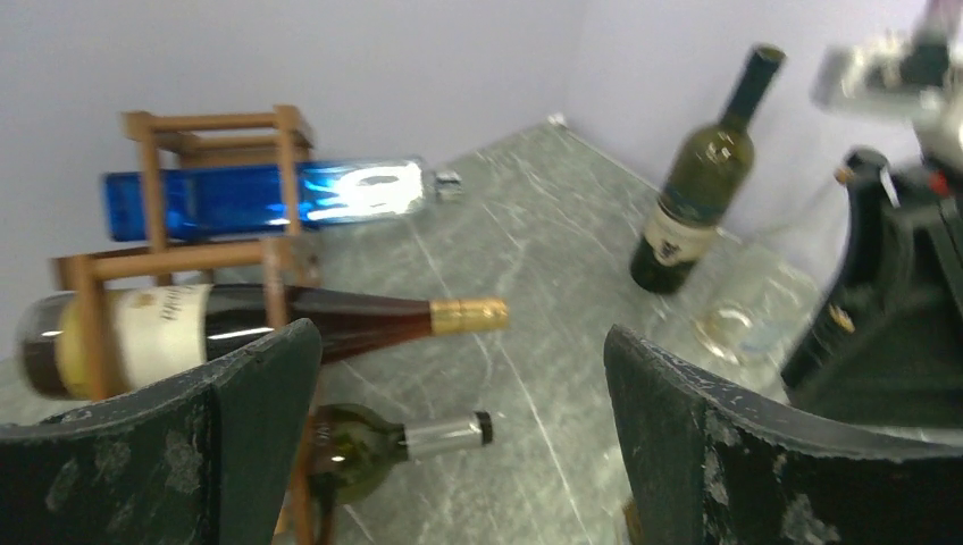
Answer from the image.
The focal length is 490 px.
Which side of the wine rack near (161,133) are the jaws on in the picture, left or right?
right
Horizontally, relative to the dark green bottle near (717,153), is the dark wine bottle near (182,324) left or right in the picture?
left
The blue bottle near (225,198) is fixed in place; which horizontal direction should the dark green bottle near (717,153) be shifted to reach it?
left
Given the dark green bottle near (717,153), is the dark wine bottle near (182,324) down or up from it in the picture?
down
quick one: in the image, would the wine rack near (161,133) go down or up to get to the dark wine bottle near (182,324)?
down
